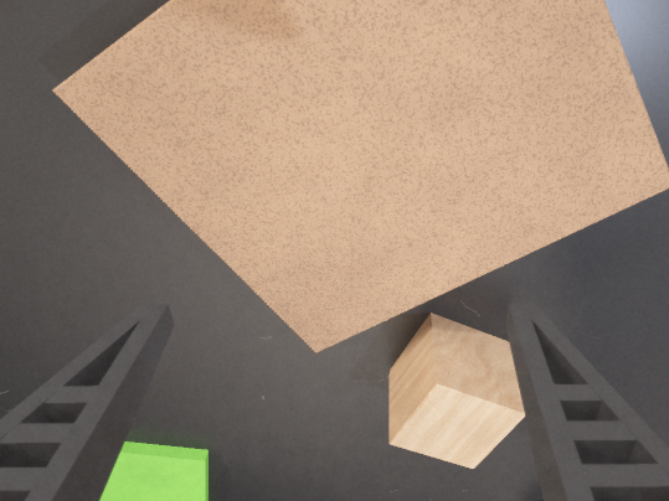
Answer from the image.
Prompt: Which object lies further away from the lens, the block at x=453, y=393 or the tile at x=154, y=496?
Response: the tile

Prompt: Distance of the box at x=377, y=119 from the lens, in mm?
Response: 196 millimetres

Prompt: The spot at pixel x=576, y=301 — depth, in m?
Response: 0.265 metres

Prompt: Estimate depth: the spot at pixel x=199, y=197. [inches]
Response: 8.7 inches

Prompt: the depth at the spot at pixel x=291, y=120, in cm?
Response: 20.0 centimetres

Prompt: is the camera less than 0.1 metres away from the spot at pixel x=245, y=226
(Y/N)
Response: N

